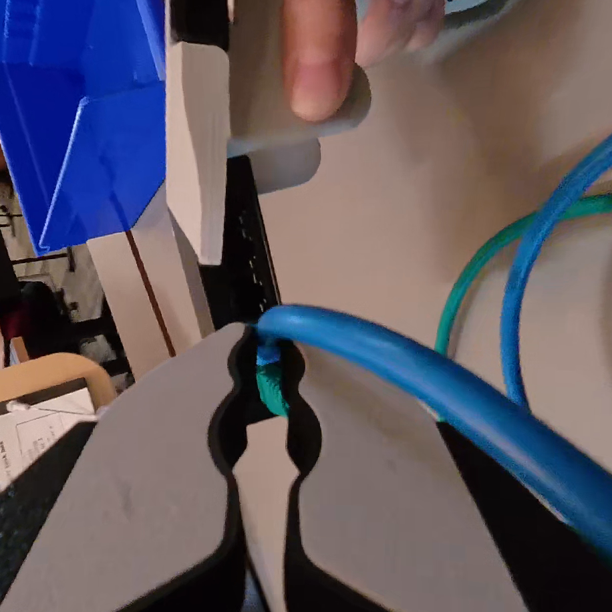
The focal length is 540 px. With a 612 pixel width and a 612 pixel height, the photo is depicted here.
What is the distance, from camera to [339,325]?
0.09 meters

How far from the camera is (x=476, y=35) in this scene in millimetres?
233

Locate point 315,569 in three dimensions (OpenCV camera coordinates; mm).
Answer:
(1, 34, 66)

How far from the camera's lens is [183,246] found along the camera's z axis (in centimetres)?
18.4

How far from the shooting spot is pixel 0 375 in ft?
1.59

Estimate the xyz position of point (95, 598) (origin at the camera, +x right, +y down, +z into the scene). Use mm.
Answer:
(-26, 36, 59)

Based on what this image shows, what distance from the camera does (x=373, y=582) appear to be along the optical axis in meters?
0.06

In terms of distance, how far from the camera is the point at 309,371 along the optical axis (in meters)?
0.11

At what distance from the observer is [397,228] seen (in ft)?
0.93

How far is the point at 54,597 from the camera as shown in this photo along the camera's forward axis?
0.06m

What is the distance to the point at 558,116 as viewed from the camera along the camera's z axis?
0.21m
